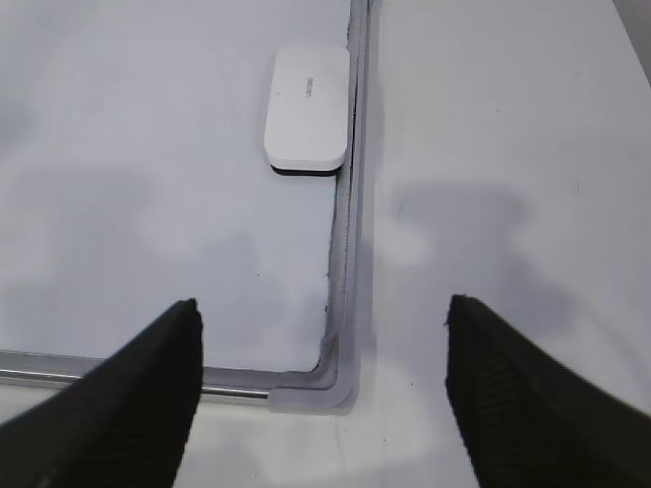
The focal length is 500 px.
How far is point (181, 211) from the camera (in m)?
0.36
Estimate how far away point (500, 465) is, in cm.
9.2
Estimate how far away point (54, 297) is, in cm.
32.5
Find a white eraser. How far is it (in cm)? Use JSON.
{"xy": [306, 131], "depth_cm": 36.9}
